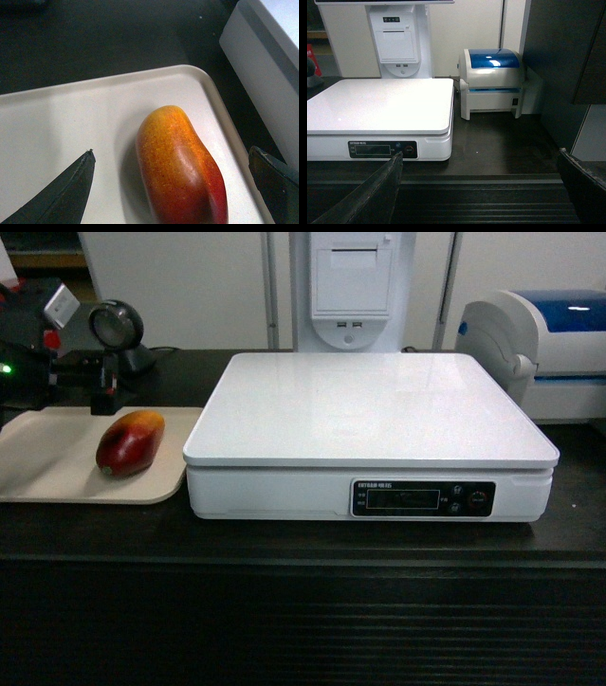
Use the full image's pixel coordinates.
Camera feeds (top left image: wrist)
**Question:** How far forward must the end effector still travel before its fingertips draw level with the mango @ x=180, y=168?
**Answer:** 14 millimetres.

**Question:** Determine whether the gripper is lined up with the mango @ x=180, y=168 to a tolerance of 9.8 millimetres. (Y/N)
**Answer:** N.

